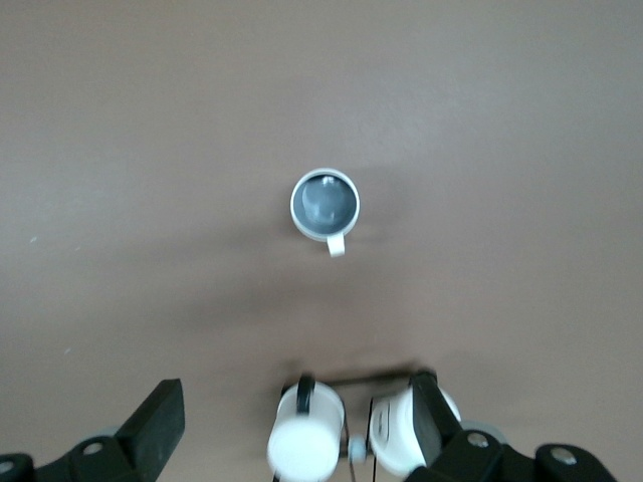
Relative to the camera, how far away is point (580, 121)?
0.514 m

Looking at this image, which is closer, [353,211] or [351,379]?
[353,211]

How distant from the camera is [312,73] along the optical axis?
0.522m

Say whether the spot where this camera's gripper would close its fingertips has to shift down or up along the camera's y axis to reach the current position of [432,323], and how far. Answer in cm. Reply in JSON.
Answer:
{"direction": "down", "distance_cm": 6.2}

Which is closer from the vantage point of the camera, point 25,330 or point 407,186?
point 407,186

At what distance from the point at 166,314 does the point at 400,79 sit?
48.7cm

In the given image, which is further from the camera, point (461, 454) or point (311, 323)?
point (311, 323)

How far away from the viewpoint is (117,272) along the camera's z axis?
593 millimetres

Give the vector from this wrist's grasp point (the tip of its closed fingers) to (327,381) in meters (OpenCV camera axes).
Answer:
(0.015, 0.158, 0.445)

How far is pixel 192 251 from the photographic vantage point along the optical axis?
58.0 centimetres

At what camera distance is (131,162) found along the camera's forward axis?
559 millimetres

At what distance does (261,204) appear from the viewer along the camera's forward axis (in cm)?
56.1

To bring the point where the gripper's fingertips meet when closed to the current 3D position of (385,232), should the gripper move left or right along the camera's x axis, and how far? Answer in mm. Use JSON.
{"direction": "right", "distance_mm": 99}

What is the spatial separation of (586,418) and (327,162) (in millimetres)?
559

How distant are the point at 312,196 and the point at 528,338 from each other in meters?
0.385

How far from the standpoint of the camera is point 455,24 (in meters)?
0.500

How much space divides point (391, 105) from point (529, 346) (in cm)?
40.9

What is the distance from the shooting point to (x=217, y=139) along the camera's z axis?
546 millimetres

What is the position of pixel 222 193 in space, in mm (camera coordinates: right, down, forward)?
(-146, -71, 561)

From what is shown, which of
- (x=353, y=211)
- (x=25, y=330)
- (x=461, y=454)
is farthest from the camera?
(x=25, y=330)

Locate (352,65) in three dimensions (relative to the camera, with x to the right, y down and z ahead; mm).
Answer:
(38, -236, 517)

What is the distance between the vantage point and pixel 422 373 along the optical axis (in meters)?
0.594

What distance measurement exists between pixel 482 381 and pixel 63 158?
27.96 inches

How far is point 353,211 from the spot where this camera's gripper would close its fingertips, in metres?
0.350

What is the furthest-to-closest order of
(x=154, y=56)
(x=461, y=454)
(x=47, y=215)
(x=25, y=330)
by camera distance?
1. (x=25, y=330)
2. (x=47, y=215)
3. (x=154, y=56)
4. (x=461, y=454)

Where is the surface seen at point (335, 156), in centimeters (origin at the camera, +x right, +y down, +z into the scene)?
(1.5, -12.0, 54.2)
